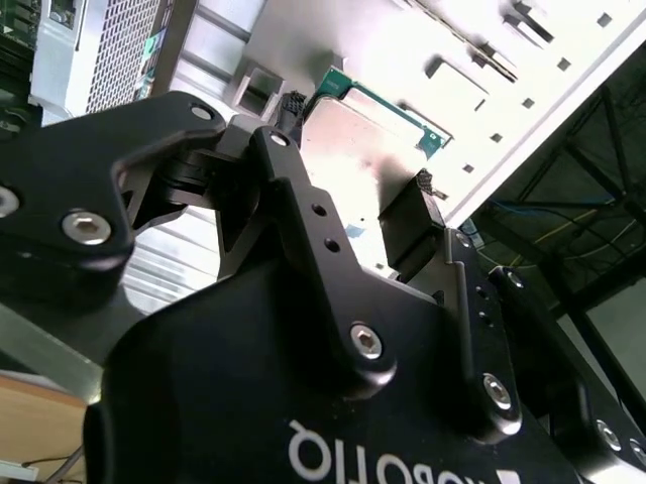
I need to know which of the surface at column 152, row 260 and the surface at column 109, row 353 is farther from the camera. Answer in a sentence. The surface at column 152, row 260, it's more distant.
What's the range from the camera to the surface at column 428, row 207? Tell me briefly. 14.1 centimetres, roughly.
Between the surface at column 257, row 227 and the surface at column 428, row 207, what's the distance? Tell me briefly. Around 6.7 centimetres.
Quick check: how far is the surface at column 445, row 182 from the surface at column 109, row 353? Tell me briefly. roughly 39.8 centimetres
